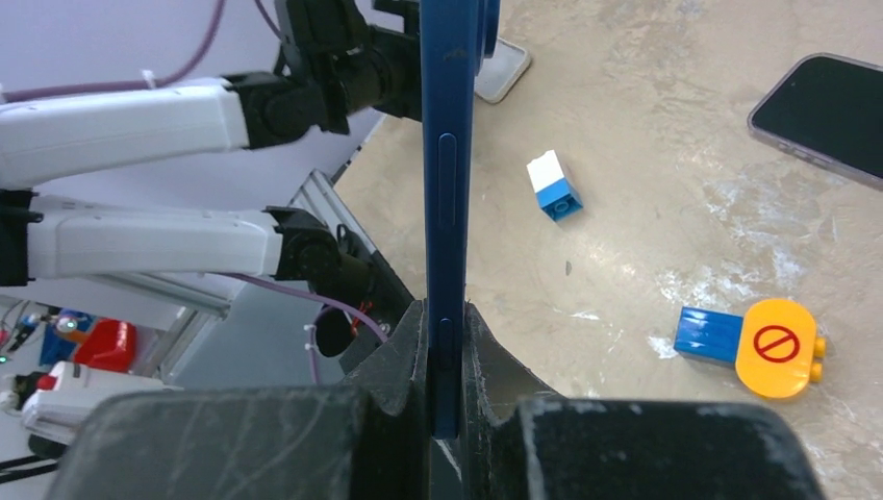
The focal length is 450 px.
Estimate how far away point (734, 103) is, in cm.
38.3
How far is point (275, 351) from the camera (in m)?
0.659
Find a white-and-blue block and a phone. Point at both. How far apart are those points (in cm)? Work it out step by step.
White-and-blue block: at (559, 200), depth: about 42.8 cm
Phone: at (816, 117), depth: about 33.4 cm
Offset across the image: about 17.8 cm
Depth offset = 42.8 - 33.4 = 9.4 cm
Straight-line distance = sqrt(offset across the image^2 + depth offset^2) = sqrt(17.8^2 + 9.4^2) = 20.1 cm
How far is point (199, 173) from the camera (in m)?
0.695
